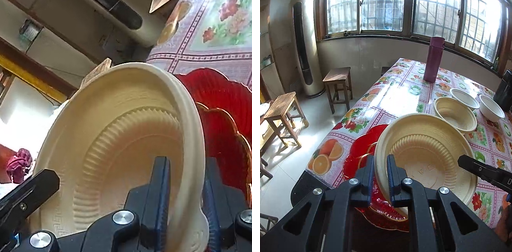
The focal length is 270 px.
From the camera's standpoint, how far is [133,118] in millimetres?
199

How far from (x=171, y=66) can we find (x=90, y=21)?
6.512ft

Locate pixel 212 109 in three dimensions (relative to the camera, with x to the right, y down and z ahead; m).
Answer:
(0.068, -0.013, 0.207)

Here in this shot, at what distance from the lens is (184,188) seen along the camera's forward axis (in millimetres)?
103

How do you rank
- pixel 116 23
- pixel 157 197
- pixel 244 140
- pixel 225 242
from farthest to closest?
pixel 116 23 > pixel 244 140 > pixel 157 197 > pixel 225 242

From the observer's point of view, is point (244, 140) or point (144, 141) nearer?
point (244, 140)

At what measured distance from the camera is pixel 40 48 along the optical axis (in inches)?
74.90

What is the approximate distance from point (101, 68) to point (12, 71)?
0.822m

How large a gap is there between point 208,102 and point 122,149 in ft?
0.255

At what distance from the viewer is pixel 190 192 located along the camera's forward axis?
10.2 cm

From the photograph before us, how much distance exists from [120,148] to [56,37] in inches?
73.78

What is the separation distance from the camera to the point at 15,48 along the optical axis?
1799 mm

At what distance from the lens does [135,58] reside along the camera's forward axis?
2.272m

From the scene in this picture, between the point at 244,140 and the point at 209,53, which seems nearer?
the point at 244,140

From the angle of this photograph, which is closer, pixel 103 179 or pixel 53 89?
pixel 103 179

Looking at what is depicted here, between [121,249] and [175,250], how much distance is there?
0.103 ft

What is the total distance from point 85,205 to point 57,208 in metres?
0.024

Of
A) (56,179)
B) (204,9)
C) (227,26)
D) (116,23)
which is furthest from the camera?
(116,23)

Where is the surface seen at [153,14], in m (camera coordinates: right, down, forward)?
(0.127, -0.561, 1.290)

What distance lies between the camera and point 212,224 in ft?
0.267

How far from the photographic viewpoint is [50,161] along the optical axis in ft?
0.681

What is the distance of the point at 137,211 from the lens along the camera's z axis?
9.3 cm

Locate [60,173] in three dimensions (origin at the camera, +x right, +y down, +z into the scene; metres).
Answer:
(-0.052, 0.038, 0.209)
